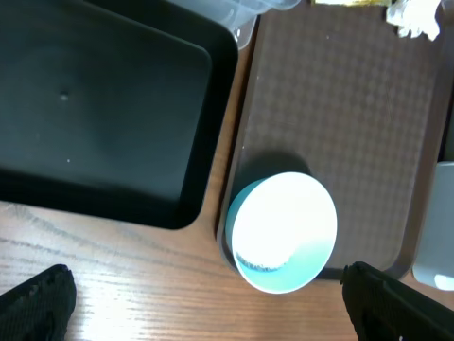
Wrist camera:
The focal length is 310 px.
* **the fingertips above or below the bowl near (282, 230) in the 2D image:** below
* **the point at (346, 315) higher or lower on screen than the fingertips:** lower
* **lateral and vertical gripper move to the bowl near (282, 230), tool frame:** right by 8.2 cm, down by 13.3 cm
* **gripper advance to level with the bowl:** 20.1 cm
